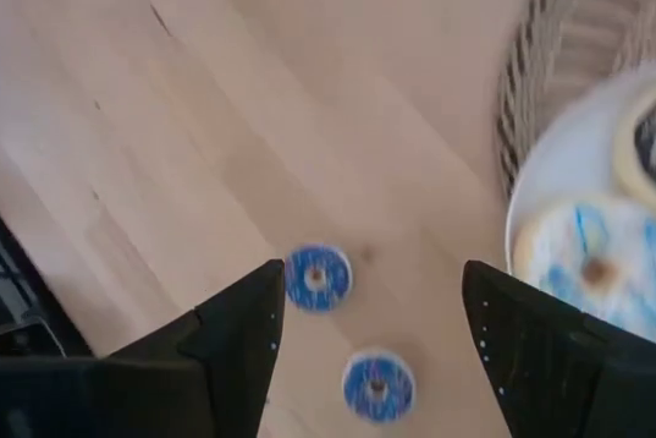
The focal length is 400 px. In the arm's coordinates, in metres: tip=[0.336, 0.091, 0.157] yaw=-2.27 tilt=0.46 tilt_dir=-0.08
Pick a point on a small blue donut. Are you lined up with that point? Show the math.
Small blue donut: pixel (317, 272)
Where the gripper would land: (424, 246)
Error right in the image ≈ -0.069 m
Error up in the image ≈ -0.017 m
Image right, in the arm's axes = (cos(yaw), sin(yaw)) = (cos(-2.27), sin(-2.27)) = (-0.644, -0.765)
Image up, in the arm's axes = (-sin(yaw), cos(yaw)) = (0.765, -0.644)
Move = error right * image right + error up * image up = -0.069 * (-0.644, -0.765) + (-0.017) * (0.765, -0.644) = (0.031, 0.064) m
Goal = tip + move = (0.336, 0.091) + (0.031, 0.064) = (0.367, 0.155) m
Length of the move = sqrt(0.031^2 + 0.064^2) = 0.071 m
Lined up (within 0.02 m)? 0.071 >= 0.02, so no
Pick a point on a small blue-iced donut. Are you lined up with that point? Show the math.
Small blue-iced donut: pixel (380, 384)
Where the gripper would land: (424, 246)
Error right in the image ≈ -0.026 m
Error up in the image ≈ -0.090 m
Image right, in the arm's axes = (cos(yaw), sin(yaw)) = (cos(-2.27), sin(-2.27)) = (-0.644, -0.765)
Image up, in the arm's axes = (-sin(yaw), cos(yaw)) = (0.765, -0.644)
Move = error right * image right + error up * image up = -0.026 * (-0.644, -0.765) + (-0.090) * (0.765, -0.644) = (-0.052, 0.078) m
Goal = tip + move = (0.336, 0.091) + (-0.052, 0.078) = (0.284, 0.169) m
Length of the move = sqrt((-0.052)^2 + 0.078^2) = 0.094 m
Lined up (within 0.02 m)? 0.094 >= 0.02, so no
